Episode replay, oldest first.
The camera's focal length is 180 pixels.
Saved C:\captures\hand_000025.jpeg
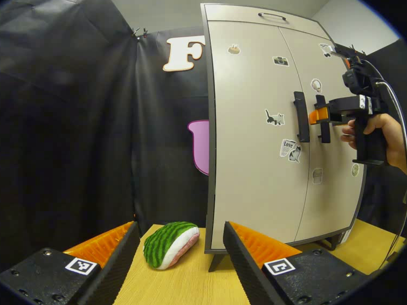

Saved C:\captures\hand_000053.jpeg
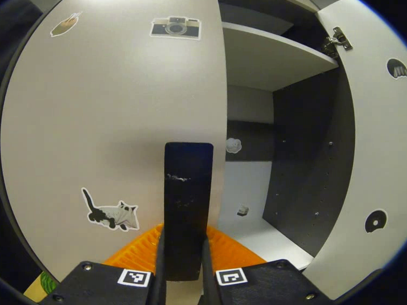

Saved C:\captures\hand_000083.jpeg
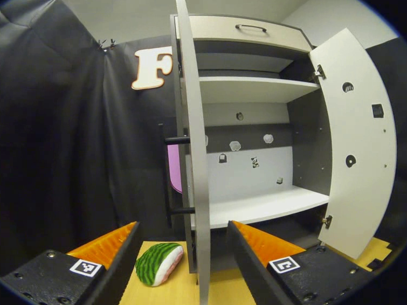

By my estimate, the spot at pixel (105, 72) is 52.7 centimetres from the camera.
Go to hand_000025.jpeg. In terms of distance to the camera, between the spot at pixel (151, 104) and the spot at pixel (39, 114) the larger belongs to the spot at pixel (151, 104).
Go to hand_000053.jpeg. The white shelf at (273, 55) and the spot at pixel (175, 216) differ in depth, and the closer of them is the spot at pixel (175, 216).
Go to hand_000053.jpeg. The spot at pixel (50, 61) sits 9.4 centimetres from the camera.
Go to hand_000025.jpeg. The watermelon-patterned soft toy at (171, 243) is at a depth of 49.3 centimetres.
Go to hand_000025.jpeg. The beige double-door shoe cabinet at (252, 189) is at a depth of 40.0 centimetres.
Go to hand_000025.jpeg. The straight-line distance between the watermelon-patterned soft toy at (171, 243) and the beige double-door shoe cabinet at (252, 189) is 34.0 centimetres.
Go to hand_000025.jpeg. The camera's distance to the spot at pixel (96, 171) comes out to 54.6 centimetres.
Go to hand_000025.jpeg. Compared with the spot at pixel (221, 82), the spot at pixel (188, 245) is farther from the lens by 12.2 centimetres.
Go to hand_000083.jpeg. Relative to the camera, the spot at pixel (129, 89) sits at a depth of 53.5 centimetres.
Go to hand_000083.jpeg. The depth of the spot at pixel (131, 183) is 55.8 centimetres.
